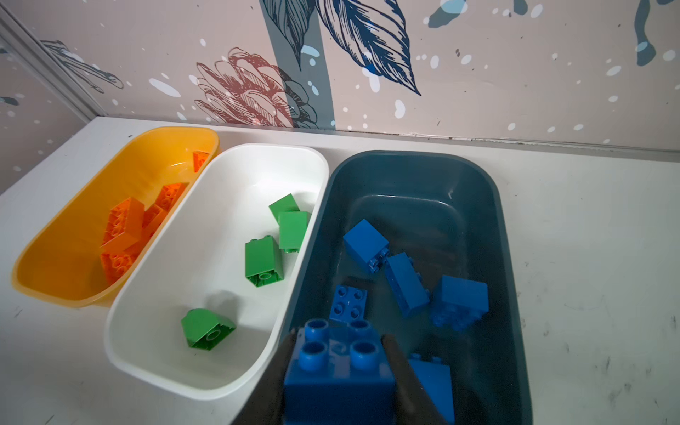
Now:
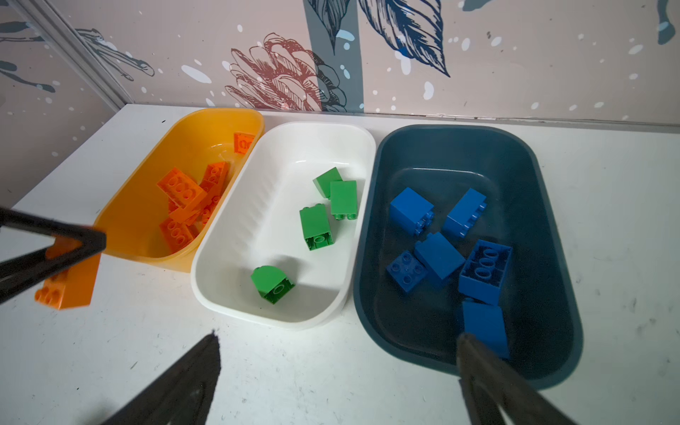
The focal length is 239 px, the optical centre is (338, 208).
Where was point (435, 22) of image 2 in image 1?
[400, 39]
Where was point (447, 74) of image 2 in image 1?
[418, 92]
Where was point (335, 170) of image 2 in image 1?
[290, 197]
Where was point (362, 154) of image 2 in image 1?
[319, 179]
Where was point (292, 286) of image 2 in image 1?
[232, 330]
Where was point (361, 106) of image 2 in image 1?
[333, 123]
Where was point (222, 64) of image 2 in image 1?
[189, 78]
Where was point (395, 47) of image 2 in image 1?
[362, 64]
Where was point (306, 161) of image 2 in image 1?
[266, 184]
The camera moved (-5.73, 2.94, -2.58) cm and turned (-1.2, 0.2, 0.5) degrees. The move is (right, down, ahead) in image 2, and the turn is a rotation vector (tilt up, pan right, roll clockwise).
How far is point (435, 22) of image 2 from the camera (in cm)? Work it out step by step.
Same point in image 1: (400, 39)
Lens distortion: small, but non-square pixels can throw off triangulation
Estimated depth ≈ 33.6 cm
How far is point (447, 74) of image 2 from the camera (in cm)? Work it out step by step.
Same point in image 1: (418, 92)
Lens distortion: small, but non-square pixels can throw off triangulation
Estimated depth ≈ 37.9 cm
